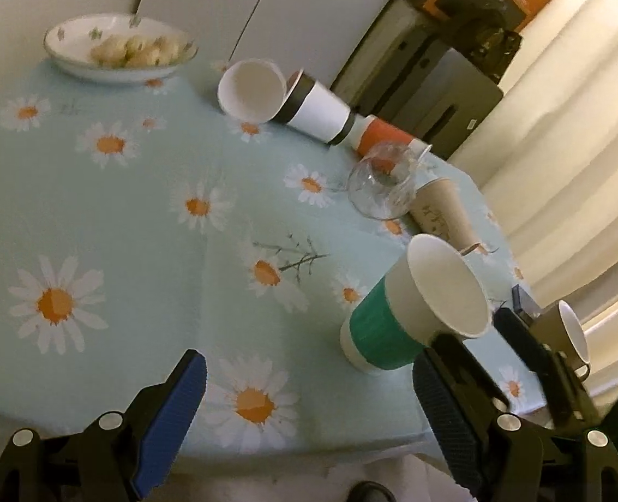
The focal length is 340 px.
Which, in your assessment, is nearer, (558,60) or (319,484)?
(319,484)

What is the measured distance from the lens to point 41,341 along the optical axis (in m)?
0.138

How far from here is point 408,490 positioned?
594mm

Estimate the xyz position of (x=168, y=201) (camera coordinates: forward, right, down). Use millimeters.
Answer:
(244, -108, -39)

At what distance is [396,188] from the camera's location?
0.378 meters

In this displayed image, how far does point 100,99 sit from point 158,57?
0.283 ft

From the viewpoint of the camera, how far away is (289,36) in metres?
1.309

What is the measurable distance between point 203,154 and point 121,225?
11.7 centimetres

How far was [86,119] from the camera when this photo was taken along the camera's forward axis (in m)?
0.251

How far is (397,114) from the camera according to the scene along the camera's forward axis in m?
1.137

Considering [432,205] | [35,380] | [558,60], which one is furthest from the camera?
[558,60]

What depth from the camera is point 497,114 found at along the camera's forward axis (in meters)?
1.109

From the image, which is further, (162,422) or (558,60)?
(558,60)

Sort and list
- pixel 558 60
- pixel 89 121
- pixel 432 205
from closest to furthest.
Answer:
pixel 89 121 < pixel 432 205 < pixel 558 60

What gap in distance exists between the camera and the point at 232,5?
3.767 feet

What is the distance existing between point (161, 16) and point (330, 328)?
1554mm

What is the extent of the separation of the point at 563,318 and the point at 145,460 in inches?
19.77

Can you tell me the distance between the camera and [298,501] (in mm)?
492

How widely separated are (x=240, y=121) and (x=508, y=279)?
1.488ft

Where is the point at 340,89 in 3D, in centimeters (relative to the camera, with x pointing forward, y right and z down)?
(149.0, 14.7, -78.2)

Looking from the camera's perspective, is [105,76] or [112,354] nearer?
[112,354]

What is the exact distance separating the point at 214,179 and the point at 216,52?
4.540ft

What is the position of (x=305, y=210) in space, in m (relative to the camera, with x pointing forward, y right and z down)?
(0.317, -0.004, -0.038)
